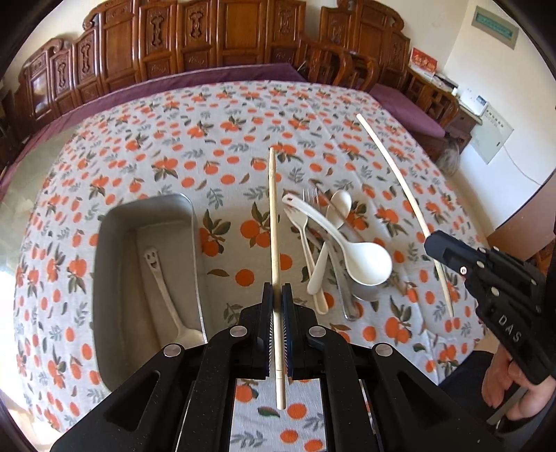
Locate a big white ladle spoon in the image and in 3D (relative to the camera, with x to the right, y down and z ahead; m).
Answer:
(365, 259), at (0.111, 0.029, 0.254)

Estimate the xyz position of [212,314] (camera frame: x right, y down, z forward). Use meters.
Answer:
(-0.070, 0.084, 0.212)

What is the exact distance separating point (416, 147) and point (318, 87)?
0.349m

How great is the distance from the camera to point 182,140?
344 millimetres

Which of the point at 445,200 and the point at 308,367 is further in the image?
the point at 445,200

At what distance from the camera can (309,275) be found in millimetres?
241

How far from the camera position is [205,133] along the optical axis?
0.358 meters

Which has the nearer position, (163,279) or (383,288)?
(163,279)

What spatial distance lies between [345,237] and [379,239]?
5.6 centimetres

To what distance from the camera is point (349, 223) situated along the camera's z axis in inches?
11.54

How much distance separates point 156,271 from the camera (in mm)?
222

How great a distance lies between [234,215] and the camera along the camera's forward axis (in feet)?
0.908

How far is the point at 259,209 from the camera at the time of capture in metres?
0.285

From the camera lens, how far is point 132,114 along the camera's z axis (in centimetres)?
39.3

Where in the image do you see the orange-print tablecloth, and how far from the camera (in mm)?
(215, 146), 341 mm

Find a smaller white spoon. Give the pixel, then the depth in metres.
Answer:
(339, 205), 0.287 metres

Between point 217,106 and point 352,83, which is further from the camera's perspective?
point 352,83

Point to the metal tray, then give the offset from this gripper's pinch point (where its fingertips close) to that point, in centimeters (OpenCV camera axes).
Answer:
(146, 209), offset (-15.9, -6.8, 9.2)

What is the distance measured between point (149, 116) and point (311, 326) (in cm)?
55.1

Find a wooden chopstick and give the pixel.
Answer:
[274, 223]

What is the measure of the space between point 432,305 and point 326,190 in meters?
0.242

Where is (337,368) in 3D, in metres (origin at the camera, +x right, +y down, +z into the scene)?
(0.020, 0.043, 0.059)

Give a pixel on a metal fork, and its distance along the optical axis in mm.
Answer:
(309, 193), 310 mm
